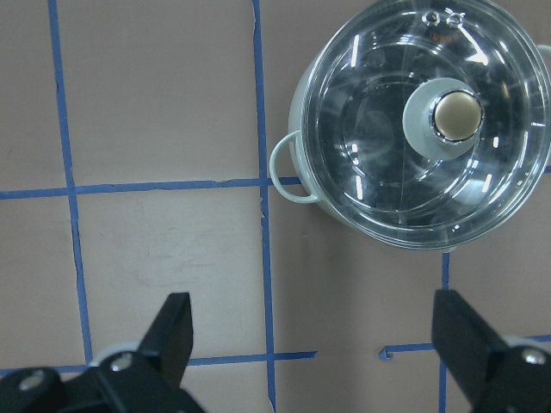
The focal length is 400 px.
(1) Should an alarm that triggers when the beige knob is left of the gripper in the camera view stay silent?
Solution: yes
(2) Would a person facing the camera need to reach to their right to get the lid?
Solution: no
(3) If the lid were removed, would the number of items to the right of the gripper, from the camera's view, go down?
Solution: yes
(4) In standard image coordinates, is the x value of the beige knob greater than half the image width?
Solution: yes
